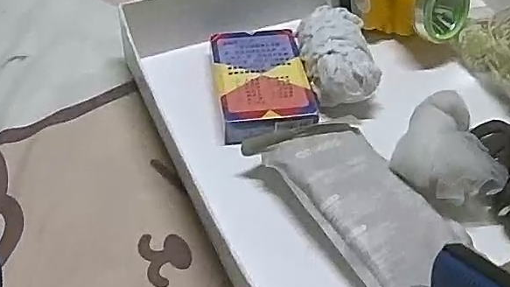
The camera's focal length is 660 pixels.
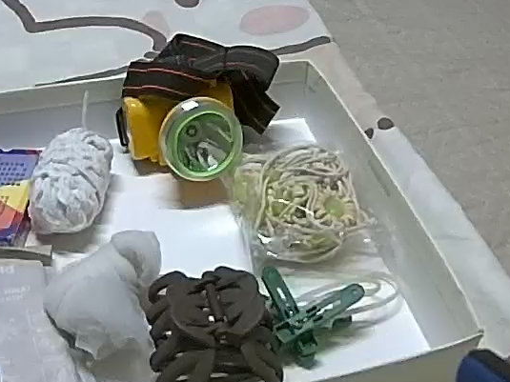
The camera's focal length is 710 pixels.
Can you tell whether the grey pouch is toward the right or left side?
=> left
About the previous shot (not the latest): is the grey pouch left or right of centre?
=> right
